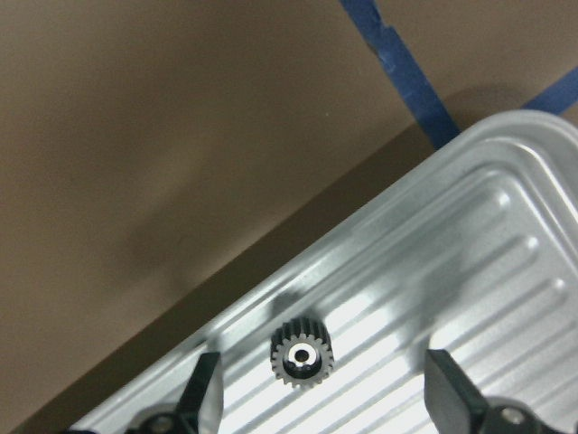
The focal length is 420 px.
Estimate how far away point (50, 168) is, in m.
0.142
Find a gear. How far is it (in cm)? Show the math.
Pixel: (302, 353)
Edges: (302, 317), (302, 385)
Size in pixels = 385 - 317 = 68 px
True size ~ 2.2 cm
Distance = focal length * true size / size in pixels = 420 * 2.2 / 68 = 13.6 cm
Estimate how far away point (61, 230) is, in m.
0.146
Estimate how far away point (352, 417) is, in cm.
15.8
